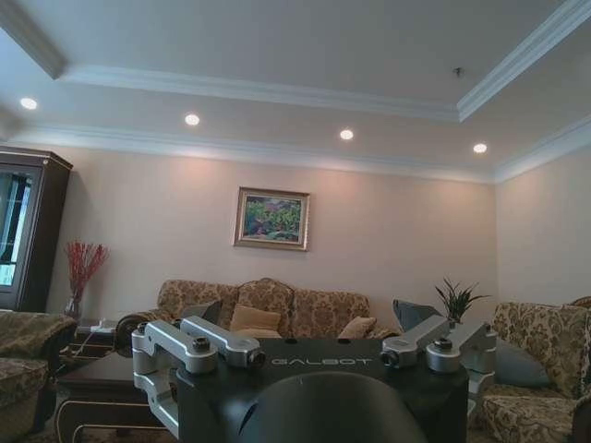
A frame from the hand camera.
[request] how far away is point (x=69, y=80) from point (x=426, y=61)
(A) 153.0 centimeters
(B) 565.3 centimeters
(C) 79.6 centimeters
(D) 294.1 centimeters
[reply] (D) 294.1 centimeters
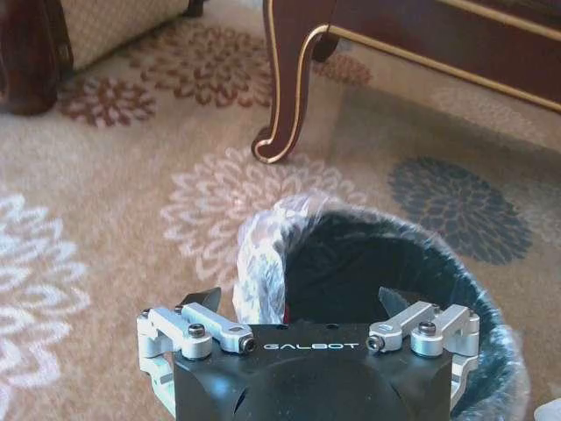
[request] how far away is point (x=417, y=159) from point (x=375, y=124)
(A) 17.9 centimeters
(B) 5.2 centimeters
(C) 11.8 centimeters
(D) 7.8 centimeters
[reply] (A) 17.9 centimeters
